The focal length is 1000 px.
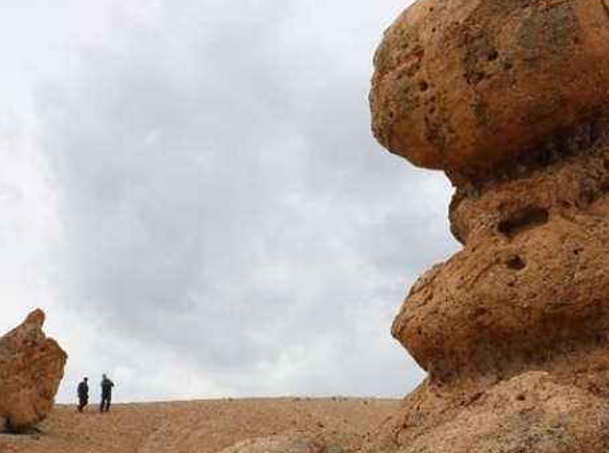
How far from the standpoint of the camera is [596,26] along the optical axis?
12.8 metres

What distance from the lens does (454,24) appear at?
13295mm

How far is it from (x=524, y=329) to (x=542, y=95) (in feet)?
9.81

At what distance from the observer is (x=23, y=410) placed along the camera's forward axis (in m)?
35.1

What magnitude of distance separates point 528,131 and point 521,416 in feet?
13.6

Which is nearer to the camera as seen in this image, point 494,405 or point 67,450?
point 494,405

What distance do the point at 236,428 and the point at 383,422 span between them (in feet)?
81.4

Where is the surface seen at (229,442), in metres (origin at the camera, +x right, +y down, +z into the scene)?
(-2.73, 7.92, 36.25)

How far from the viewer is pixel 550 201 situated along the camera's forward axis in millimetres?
13366

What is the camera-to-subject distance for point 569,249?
1261 cm

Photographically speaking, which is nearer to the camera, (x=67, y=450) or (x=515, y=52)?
(x=515, y=52)

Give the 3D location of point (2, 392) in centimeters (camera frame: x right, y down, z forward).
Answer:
(-1063, 583, 3469)

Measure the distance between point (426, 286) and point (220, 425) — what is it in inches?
1024

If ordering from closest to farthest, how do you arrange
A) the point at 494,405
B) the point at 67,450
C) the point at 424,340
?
the point at 494,405 < the point at 424,340 < the point at 67,450

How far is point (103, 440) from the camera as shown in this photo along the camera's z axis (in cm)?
3643

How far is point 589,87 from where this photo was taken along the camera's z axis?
13.0 meters

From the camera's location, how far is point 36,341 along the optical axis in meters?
35.6

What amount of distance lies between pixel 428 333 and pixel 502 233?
1.68 m

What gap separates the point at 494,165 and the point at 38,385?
2562 cm

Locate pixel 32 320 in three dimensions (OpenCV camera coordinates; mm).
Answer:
(-9867, 3397, 36004)

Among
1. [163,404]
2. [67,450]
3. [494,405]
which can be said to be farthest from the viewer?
[163,404]

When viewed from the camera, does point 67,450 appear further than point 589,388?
Yes

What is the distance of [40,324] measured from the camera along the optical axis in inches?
1421
